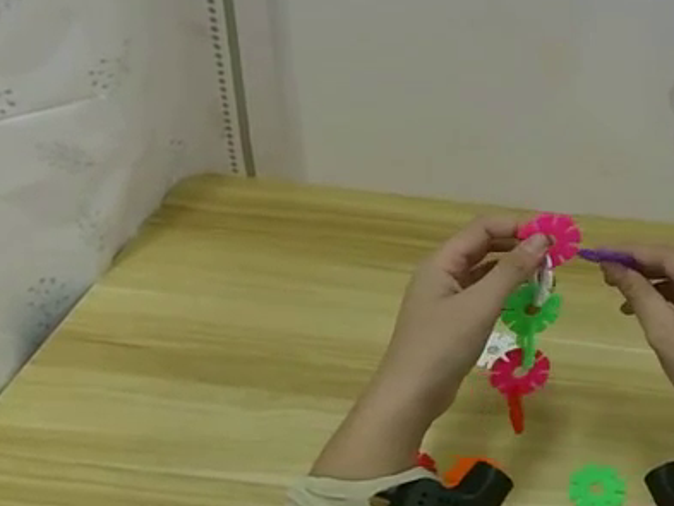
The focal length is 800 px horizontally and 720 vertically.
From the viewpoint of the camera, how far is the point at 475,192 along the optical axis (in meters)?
0.80

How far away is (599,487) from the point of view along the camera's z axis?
0.57 meters

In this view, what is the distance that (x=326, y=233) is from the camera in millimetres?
806

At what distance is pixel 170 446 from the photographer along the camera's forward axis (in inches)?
25.29

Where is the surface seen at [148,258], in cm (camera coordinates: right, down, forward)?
(-16.0, 0.3, 81.6)

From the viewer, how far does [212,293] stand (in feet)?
2.51

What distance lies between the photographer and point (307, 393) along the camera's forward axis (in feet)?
2.16

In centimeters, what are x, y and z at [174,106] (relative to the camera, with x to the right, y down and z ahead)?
(-14.2, -15.1, 80.9)

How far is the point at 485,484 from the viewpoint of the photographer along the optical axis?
0.46 m

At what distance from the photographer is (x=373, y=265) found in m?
0.76

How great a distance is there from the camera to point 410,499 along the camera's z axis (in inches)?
18.08

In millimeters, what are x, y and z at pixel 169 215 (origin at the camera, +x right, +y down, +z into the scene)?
(-151, -42, 856)
